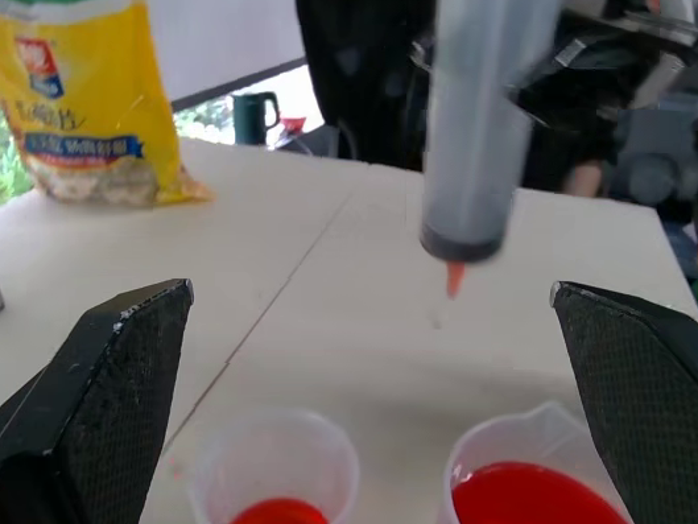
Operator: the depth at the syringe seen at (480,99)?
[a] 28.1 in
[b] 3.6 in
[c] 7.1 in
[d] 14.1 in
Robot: c
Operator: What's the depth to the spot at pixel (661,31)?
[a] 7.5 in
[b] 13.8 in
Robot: a
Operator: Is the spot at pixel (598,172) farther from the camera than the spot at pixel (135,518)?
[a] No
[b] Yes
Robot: b
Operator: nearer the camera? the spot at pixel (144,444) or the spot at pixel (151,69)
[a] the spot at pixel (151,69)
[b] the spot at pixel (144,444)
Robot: b
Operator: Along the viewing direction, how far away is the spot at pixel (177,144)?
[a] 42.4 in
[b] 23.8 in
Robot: b
